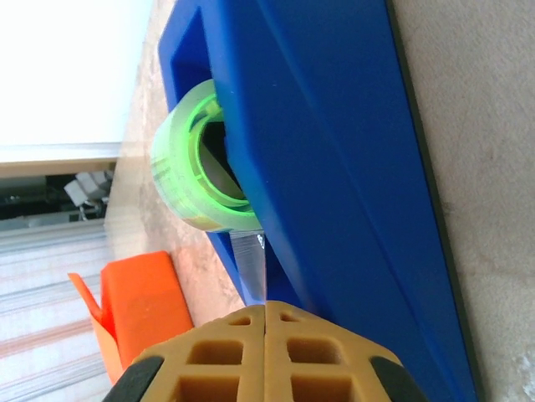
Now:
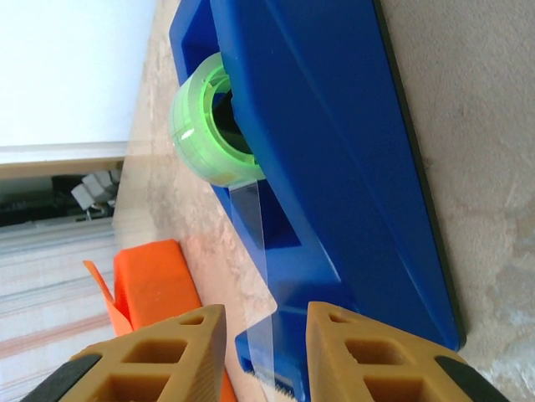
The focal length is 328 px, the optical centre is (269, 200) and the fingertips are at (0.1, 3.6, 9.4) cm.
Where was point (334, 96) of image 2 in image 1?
[345, 134]
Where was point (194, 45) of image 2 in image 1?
[185, 64]
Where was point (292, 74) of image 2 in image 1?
[298, 109]
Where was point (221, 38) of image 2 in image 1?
[214, 64]
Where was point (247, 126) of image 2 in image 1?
[243, 169]
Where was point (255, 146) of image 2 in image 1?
[250, 193]
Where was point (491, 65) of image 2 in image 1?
[529, 106]
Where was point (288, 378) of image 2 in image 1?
out of view
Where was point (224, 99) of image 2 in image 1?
[217, 130]
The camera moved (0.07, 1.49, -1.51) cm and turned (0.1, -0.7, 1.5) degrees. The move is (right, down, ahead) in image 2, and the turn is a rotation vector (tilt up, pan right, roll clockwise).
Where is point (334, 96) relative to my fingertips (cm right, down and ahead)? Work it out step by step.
Match in image 1: (345, 134)
Lens distortion: small
Without the rotation = (345, 134) rotated by (-0.1, 0.7, -1.5) degrees = (347, 132)
Parallax in y = 132 − 96 = 36 px
Pixels from centre = 132 − 200 = -68 px
Depth = (focal length × move down − pixels from centre × move ahead) / parallax = (328 × 1.49 − (-68) × (-1.51)) / 36 = (488.72 − 102.68) / 36 = 386.04 / 36 = 10.7 cm
Right of the camera = (x − centre x) × depth / focal length = (334 − 269) × 10.7 / 328 = 2.1 cm
Down from the camera = (y − centre y) × depth / focal length = (96 − 200) × 10.7 / 328 = -3.4 cm
Offset = (right, down, depth) − fingertips = (2.1, -3.4, 10.7) − (0.1, 3.6, 9.4) = (2.0, -7.0, 1.3) cm
Between the fingers? no
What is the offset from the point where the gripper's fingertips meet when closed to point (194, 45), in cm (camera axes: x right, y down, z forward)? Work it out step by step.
Match in image 1: (185, 64)
Lens distortion: small
Without the rotation = (185, 64) rotated by (-0.1, 0.7, -1.5) degrees = (186, 67)
Parallax in y = 67 − 45 = 22 px
Pixels from centre = 67 − 200 = -133 px
Depth = (focal length × move down − pixels from centre × move ahead) / parallax = (328 × 1.49 − (-133) × (-1.51)) / 22 = (488.72 − 200.83) / 22 = 287.89 / 22 = 13.1 cm
Right of the camera = (x − centre x) × depth / focal length = (194 − 269) × 13.1 / 328 = -3.0 cm
Down from the camera = (y − centre y) × depth / focal length = (45 − 200) × 13.1 / 328 = -6.2 cm
Offset = (right, down, depth) − fingertips = (-3.0, -6.2, 13.1) − (0.1, 3.6, 9.4) = (-3.1, -9.8, 3.7) cm
Between the fingers? no
